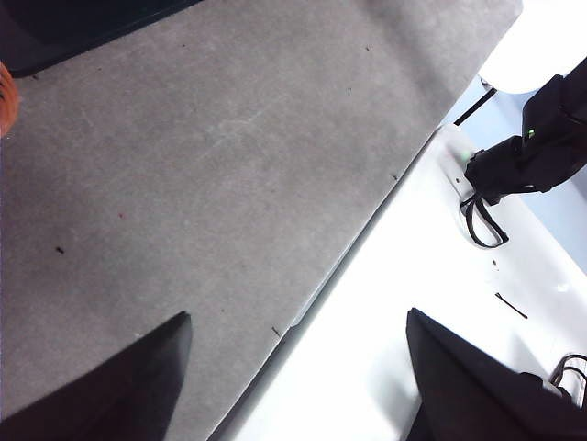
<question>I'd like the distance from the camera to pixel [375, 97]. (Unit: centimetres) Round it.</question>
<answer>The distance between the lens and pixel [375, 97] is 47 cm.</answer>
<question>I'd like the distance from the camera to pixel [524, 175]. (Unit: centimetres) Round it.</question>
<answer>The distance between the lens and pixel [524, 175] is 45 cm.</answer>
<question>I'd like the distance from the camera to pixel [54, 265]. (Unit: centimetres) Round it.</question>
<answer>The distance between the lens and pixel [54, 265] is 26 cm.</answer>
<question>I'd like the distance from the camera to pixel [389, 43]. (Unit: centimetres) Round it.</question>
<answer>The distance between the lens and pixel [389, 43] is 52 cm.</answer>
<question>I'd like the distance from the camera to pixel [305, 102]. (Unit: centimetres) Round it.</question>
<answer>The distance between the lens and pixel [305, 102] is 41 cm.</answer>
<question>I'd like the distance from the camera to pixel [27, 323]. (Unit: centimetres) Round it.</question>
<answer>The distance between the lens and pixel [27, 323] is 24 cm.</answer>
